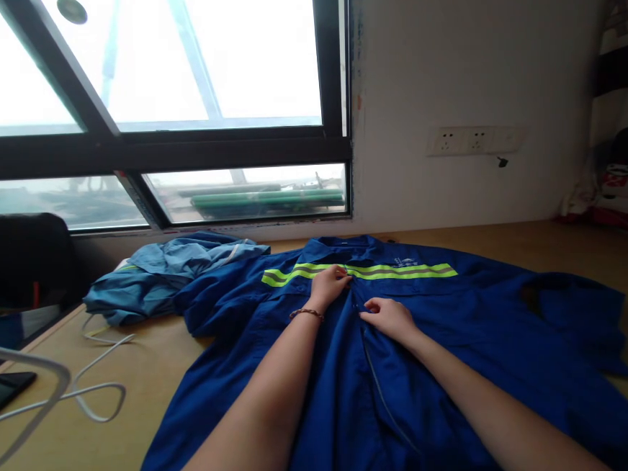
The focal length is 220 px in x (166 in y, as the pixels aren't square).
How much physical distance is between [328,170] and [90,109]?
0.818 m

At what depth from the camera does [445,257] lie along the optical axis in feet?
1.774

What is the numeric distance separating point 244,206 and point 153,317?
42.8cm

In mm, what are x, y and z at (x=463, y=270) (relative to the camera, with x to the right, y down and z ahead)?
(341, 104, 478)

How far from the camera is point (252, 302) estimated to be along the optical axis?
41.7 cm

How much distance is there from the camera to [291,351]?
0.274 meters

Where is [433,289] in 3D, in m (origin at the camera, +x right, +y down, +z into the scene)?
(0.245, 0.145, 0.437)

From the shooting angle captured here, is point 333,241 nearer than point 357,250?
No

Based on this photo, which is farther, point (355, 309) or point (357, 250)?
point (357, 250)

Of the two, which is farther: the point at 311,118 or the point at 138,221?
the point at 138,221

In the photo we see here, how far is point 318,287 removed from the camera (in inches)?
16.70

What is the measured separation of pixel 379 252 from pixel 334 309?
0.873 feet

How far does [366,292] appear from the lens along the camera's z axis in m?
0.447

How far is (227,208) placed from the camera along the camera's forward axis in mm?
724

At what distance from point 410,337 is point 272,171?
1217 mm

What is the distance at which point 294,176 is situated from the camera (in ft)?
4.140

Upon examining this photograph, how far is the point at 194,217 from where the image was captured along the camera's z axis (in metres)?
0.912

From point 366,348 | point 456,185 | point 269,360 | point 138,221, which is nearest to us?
point 269,360

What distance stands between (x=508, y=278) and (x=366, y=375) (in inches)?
15.46

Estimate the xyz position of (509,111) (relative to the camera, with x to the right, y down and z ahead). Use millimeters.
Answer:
(490, -413, 519)

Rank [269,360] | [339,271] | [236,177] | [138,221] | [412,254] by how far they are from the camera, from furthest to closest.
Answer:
[236,177], [138,221], [412,254], [339,271], [269,360]

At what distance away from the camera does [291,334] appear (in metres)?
0.306

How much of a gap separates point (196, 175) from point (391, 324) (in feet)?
4.641
